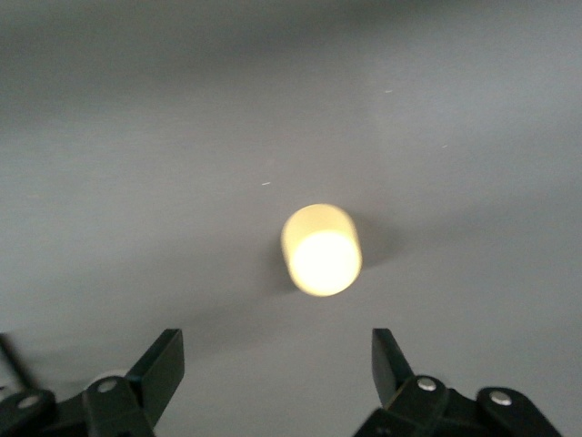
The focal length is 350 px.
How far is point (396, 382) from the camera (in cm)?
11.4
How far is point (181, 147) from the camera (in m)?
0.352
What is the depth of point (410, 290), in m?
0.390
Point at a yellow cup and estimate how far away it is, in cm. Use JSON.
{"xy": [322, 254], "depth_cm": 29.0}
